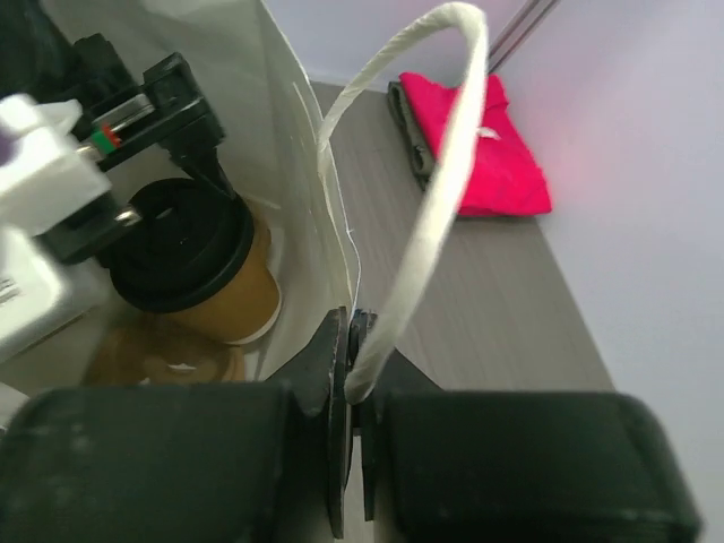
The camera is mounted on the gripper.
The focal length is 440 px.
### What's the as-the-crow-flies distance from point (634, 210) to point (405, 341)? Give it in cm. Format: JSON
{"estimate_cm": 37.7}

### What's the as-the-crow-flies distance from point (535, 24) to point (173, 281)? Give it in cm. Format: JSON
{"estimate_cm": 71.2}

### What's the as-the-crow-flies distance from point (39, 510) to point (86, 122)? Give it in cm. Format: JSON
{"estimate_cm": 14.4}

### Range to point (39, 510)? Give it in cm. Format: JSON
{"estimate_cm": 2.9}

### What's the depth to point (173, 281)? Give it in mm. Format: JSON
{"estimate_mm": 245}

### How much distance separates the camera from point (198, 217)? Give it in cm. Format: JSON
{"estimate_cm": 25.8}

